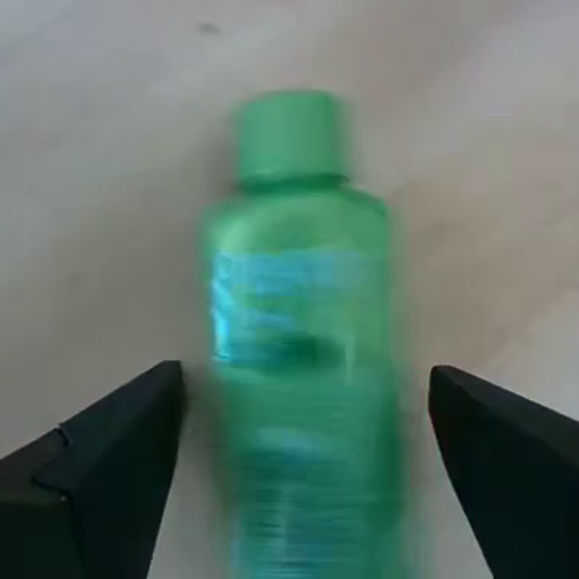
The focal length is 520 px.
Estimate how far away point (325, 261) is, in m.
0.11
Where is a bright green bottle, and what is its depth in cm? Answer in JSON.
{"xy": [296, 238], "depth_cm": 10.7}
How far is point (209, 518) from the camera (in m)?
0.13
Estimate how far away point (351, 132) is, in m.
0.14
